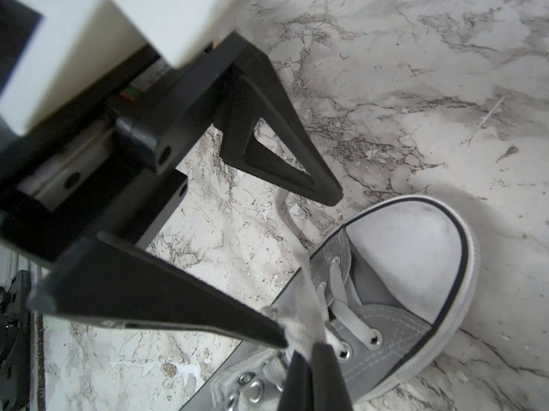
The horizontal offset in the image from the tool tip to the sneaker is 4.5cm to the right.
In camera coordinates, the sneaker has a depth of 13.8cm.
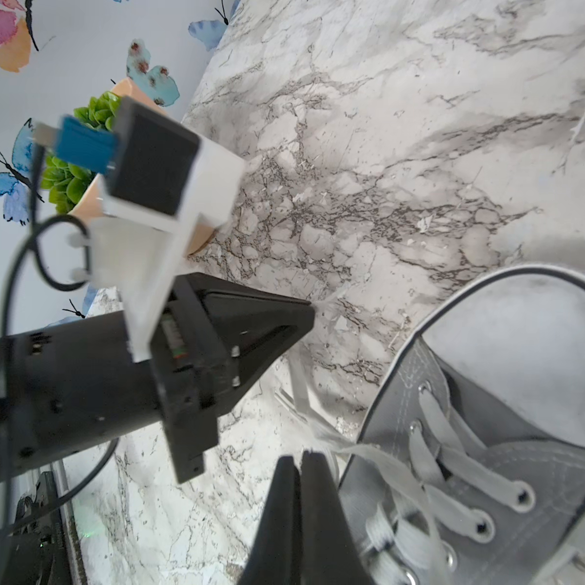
The horizontal offset in the image from the tool tip to the green plant at (67, 179) is 20.8cm to the left.
In camera coordinates, the green plant at (67, 179) has a depth of 29.9cm.
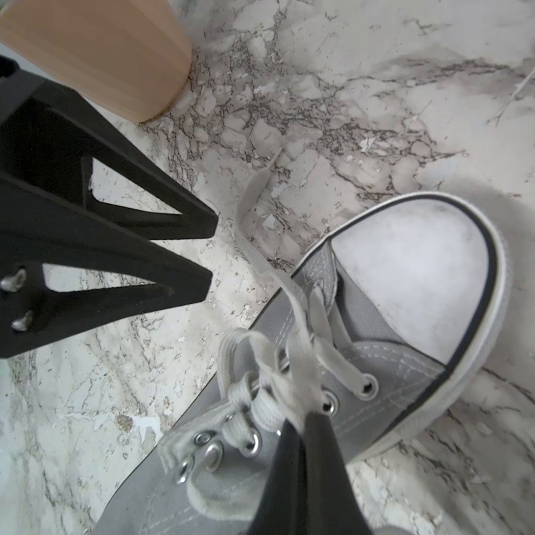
The horizontal offset in the image from the tool tip to the sneaker is 2.6cm to the right.
In camera coordinates, the sneaker has a depth of 11.3cm.
